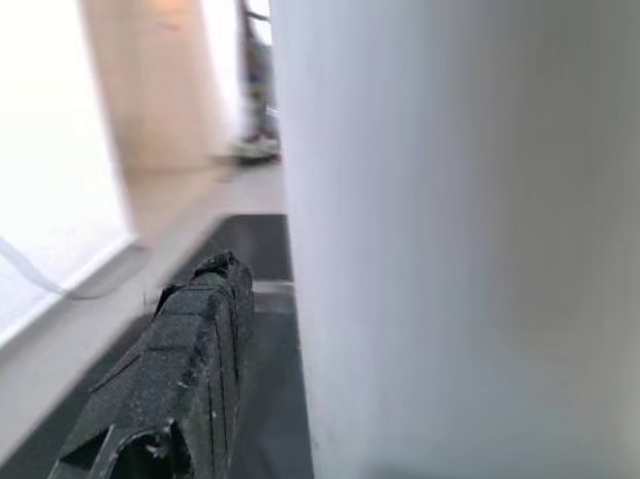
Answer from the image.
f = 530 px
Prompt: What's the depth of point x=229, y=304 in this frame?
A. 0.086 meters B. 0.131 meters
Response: A.

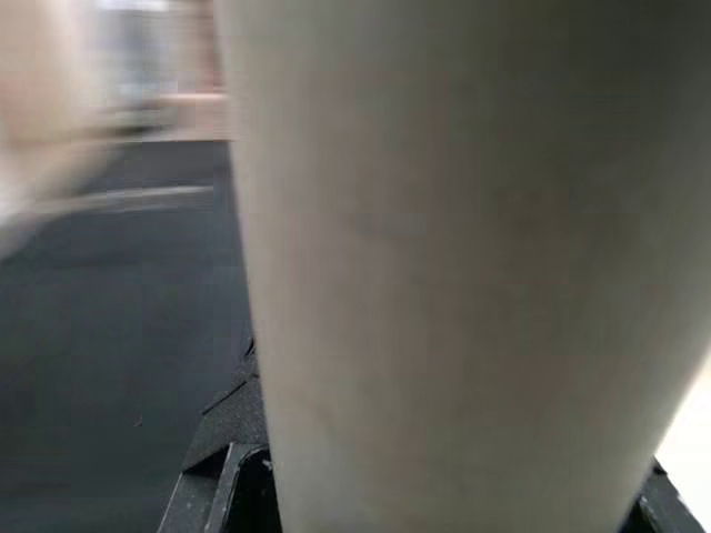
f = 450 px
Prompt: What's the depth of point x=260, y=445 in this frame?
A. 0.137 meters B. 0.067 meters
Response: B.

